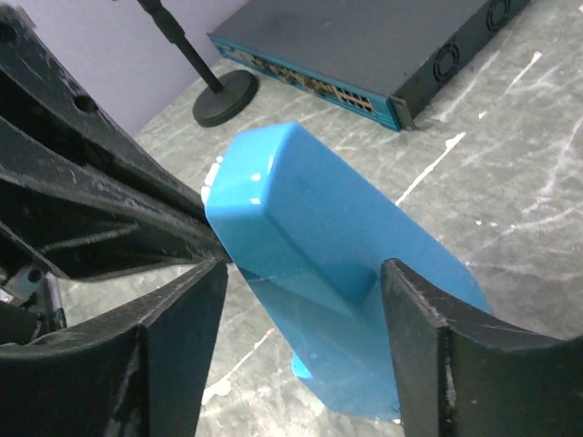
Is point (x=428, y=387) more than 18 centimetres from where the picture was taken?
No
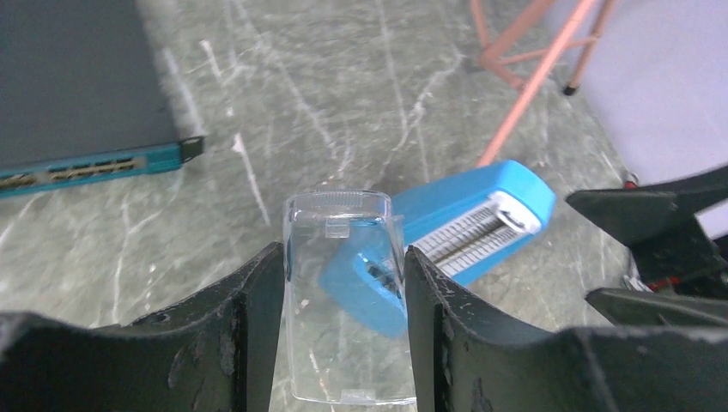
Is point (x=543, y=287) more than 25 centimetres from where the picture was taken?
Yes
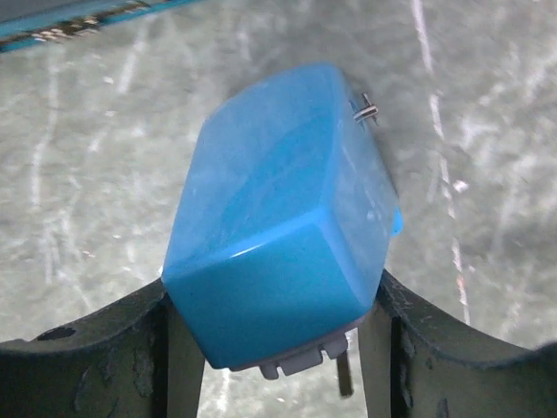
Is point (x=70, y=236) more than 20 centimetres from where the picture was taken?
Yes
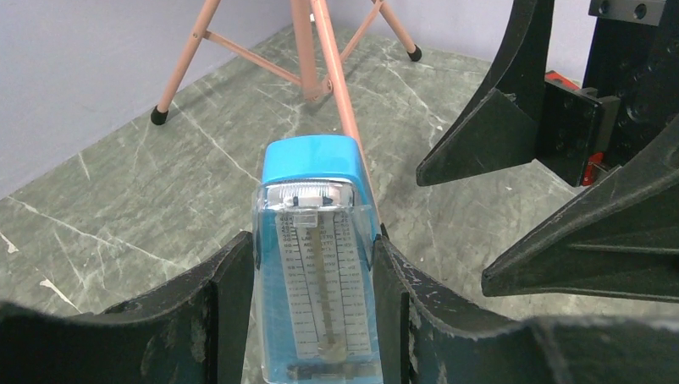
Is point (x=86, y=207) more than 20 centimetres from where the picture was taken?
Yes
